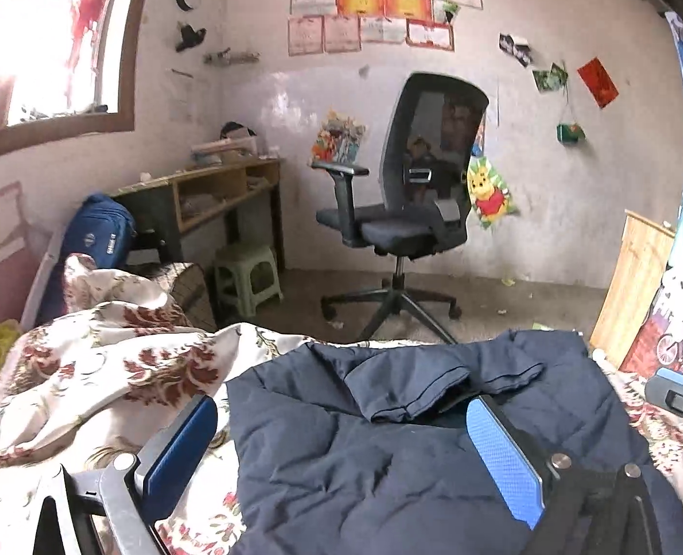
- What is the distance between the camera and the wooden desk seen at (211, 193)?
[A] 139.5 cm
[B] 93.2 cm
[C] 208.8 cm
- [B]
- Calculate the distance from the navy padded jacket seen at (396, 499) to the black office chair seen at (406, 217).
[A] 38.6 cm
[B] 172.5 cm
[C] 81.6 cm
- [C]
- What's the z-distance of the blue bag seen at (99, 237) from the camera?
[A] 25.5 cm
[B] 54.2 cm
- [B]
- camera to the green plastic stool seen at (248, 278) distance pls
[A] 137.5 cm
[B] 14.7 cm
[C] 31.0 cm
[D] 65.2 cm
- [A]
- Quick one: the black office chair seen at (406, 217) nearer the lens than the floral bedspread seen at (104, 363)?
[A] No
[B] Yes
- [A]
